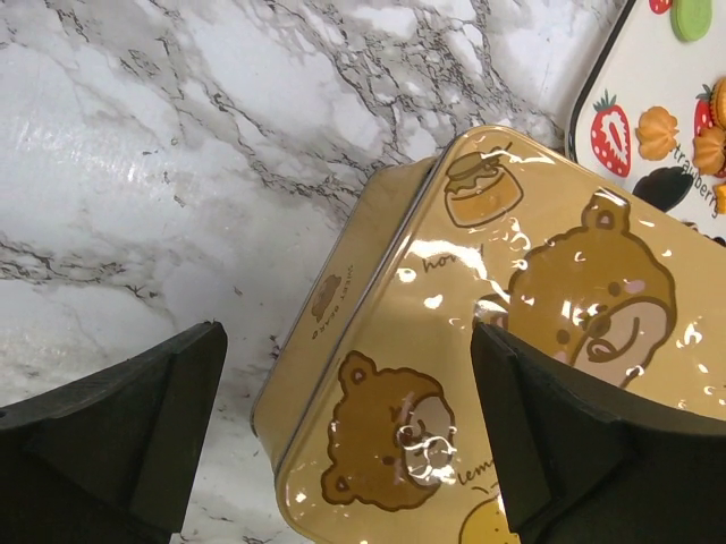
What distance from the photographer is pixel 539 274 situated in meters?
0.176

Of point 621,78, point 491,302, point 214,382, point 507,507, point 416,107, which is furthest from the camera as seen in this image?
point 621,78

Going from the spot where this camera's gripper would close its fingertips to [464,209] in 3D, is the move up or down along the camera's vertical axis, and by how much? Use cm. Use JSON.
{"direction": "up", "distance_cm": 4.5}

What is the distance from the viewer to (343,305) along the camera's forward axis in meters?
0.189

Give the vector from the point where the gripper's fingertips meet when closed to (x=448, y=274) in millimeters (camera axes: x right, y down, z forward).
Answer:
(38, -20, 19)

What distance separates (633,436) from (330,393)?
0.119m

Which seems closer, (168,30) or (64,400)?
(64,400)

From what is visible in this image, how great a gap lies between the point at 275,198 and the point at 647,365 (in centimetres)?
19.3

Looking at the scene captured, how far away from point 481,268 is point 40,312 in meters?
0.195

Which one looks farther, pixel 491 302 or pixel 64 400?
pixel 491 302

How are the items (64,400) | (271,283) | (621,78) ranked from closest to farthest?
(64,400) → (271,283) → (621,78)

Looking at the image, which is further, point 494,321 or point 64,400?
point 494,321

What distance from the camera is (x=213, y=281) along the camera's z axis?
23.1 centimetres

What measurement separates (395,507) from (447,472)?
0.081 ft

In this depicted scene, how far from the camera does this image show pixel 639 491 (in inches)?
2.38

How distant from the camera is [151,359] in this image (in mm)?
106

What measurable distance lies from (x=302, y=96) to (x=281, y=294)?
108 mm

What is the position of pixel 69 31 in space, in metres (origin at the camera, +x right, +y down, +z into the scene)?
(-0.129, -0.107, 0.191)

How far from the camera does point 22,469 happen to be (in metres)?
0.062

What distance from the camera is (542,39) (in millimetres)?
307

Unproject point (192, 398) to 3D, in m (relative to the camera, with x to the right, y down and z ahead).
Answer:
(-0.048, 0.033, 0.122)

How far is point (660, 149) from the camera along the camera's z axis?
35.9cm

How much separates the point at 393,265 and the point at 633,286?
0.102 meters

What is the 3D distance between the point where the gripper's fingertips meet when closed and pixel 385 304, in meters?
0.023

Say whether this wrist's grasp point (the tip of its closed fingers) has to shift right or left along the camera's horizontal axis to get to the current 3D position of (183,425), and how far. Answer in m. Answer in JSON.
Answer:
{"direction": "left", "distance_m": 0.041}

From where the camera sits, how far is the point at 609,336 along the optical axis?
0.181 meters

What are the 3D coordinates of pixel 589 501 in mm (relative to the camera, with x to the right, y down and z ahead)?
(37, 37, 73)
